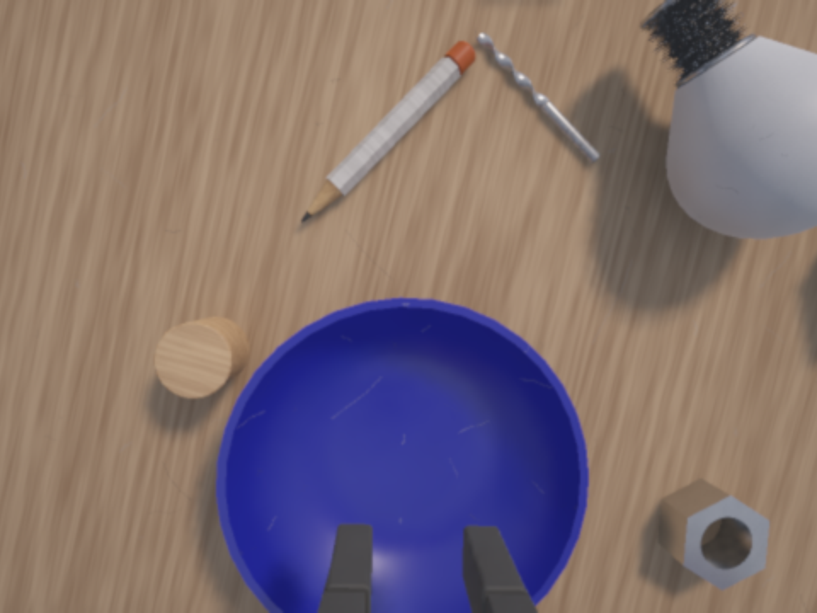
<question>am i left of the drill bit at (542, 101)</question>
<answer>Yes.</answer>
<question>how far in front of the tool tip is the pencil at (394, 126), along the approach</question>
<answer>~6.0 centimeters.</answer>
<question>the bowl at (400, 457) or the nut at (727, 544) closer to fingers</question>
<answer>The bowl.</answer>
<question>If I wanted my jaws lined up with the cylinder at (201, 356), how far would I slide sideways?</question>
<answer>7.0 centimeters to the left.</answer>
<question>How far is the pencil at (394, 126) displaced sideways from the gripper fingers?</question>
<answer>0.5 centimeters to the left.</answer>
